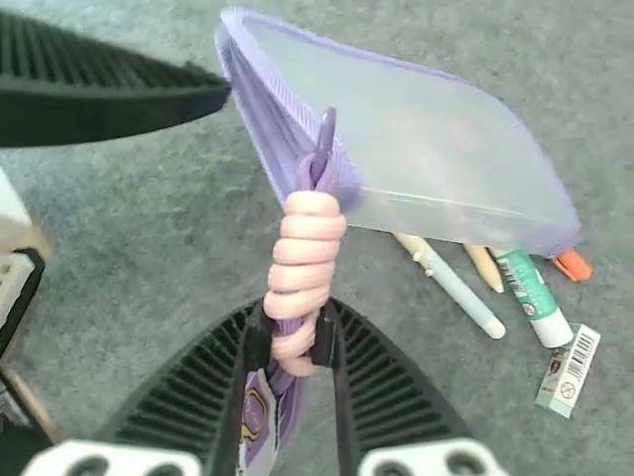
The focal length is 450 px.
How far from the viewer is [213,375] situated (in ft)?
0.324

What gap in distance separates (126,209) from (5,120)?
0.180 metres

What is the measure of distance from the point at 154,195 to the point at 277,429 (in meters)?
0.178

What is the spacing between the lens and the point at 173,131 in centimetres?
28.3

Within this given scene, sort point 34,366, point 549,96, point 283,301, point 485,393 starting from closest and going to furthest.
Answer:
point 283,301 < point 34,366 < point 485,393 < point 549,96

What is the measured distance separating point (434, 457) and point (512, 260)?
240 millimetres

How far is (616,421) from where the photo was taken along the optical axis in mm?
293

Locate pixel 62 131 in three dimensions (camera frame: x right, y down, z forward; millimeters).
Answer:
(-58, -24, 104)

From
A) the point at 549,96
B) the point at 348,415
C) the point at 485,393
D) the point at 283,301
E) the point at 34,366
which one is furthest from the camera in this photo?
the point at 549,96

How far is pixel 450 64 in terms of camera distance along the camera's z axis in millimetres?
318

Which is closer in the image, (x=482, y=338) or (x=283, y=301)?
(x=283, y=301)

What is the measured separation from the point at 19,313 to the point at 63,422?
0.064 meters

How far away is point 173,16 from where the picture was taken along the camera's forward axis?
294 mm

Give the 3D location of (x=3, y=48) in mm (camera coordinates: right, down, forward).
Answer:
(-67, -40, 97)

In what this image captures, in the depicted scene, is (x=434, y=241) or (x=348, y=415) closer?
(x=348, y=415)

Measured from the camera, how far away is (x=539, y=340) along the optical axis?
0.971 feet

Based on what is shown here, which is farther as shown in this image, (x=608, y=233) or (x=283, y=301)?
(x=608, y=233)

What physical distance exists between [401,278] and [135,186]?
173 mm

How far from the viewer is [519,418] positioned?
0.935ft

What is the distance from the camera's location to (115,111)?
0.108 m

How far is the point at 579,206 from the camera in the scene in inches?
12.37

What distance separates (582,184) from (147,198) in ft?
0.959

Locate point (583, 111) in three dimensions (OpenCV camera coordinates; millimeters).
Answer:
(194, -92, 327)
